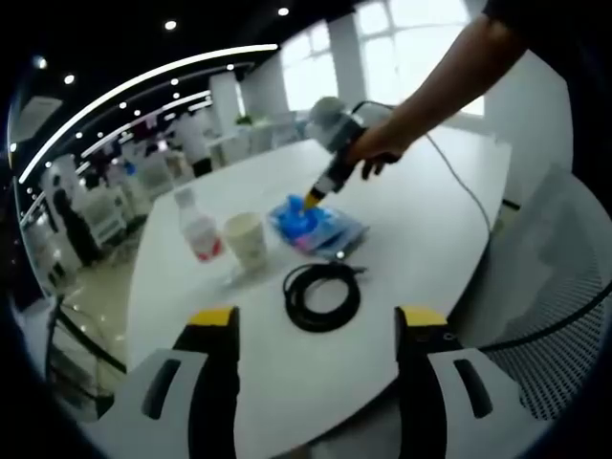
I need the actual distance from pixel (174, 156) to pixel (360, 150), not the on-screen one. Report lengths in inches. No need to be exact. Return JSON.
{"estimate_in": 102}
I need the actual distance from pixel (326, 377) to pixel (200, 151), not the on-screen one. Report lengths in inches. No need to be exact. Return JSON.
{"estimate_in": 113}
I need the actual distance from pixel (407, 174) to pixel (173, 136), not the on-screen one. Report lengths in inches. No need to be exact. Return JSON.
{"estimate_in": 112}
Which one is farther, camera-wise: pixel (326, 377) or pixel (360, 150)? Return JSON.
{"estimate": "pixel (360, 150)"}
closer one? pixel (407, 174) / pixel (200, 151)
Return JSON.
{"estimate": "pixel (407, 174)"}
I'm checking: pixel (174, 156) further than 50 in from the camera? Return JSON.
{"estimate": true}
